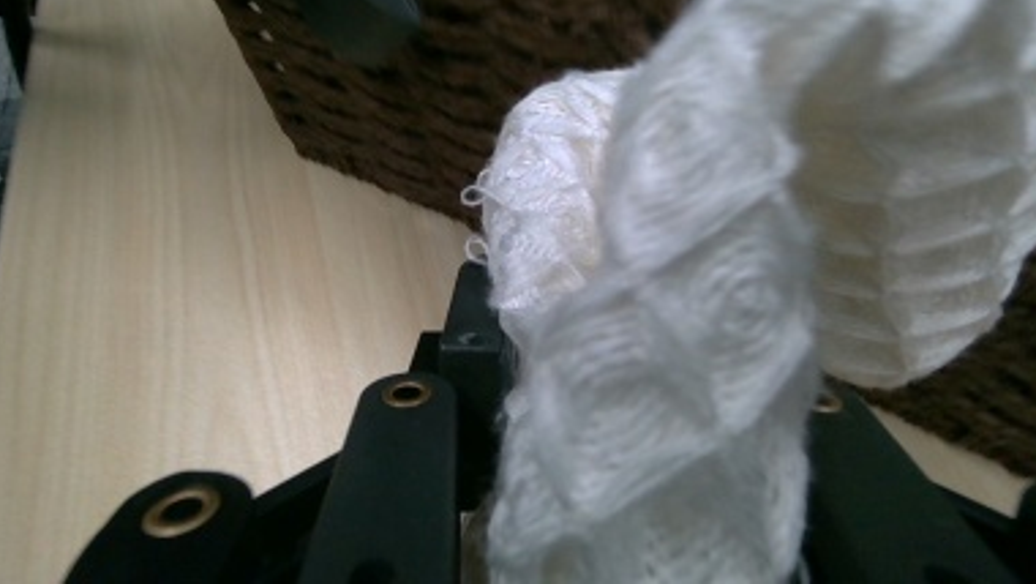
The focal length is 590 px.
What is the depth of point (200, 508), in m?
0.061
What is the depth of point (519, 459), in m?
0.063
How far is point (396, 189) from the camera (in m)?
0.207
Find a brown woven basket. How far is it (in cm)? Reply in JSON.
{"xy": [549, 4], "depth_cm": 11.2}
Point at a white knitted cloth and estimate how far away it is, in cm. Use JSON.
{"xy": [876, 55], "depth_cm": 5.3}
